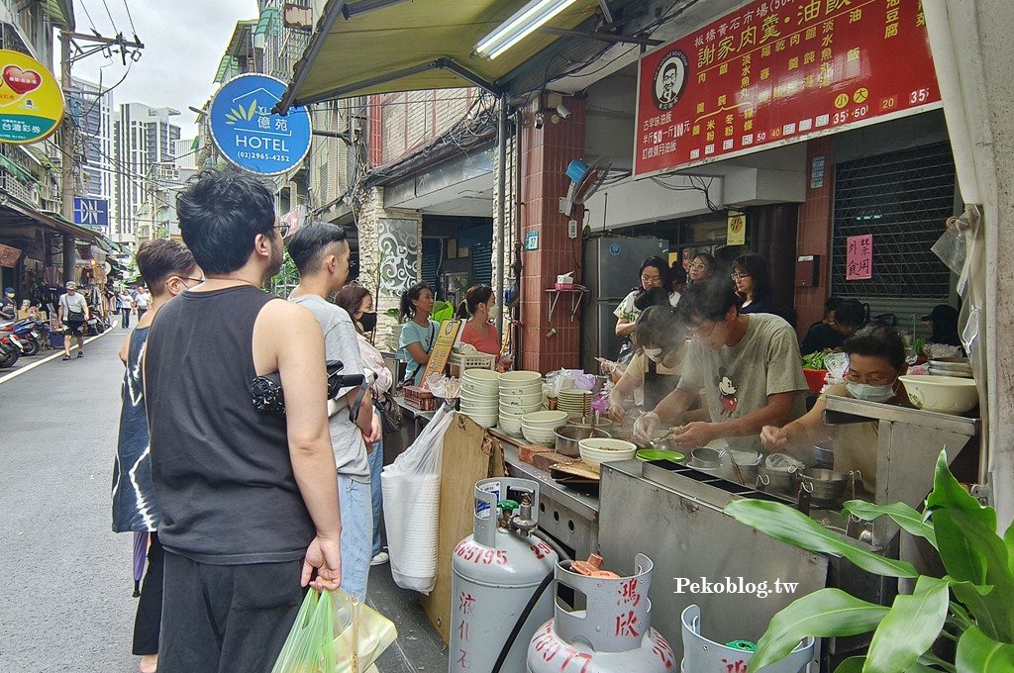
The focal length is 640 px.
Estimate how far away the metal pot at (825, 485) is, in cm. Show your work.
Edge pixels: (800, 477), (848, 477)
Real size ≈ 18.2 cm
Size in pixels = 848 - 800 = 48 px
Depth = focal length × real size / size in pixels = 640 × 18.2 / 48 = 242.7 cm
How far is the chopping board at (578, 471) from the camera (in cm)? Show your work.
Edge pixels: (550, 472), (599, 472)
Real size ≈ 23.5 cm
Size in pixels = 599 - 550 = 49 px
Depth = focal length × real size / size in pixels = 640 × 23.5 / 49 = 306.9 cm
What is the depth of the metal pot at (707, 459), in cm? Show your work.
Edge pixels: (689, 459), (721, 459)
Real size ≈ 14.5 cm
Size in pixels = 721 - 689 = 32 px
Depth = focal length × real size / size in pixels = 640 × 14.5 / 32 = 290.0 cm
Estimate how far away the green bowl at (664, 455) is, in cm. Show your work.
Edge pixels: (636, 454), (685, 457)
Real size ≈ 23.5 cm
Size in pixels = √((685 - 636)² + (457 - 454)²) = 49 px
Depth = focal length × real size / size in pixels = 640 × 23.5 / 49 = 306.9 cm
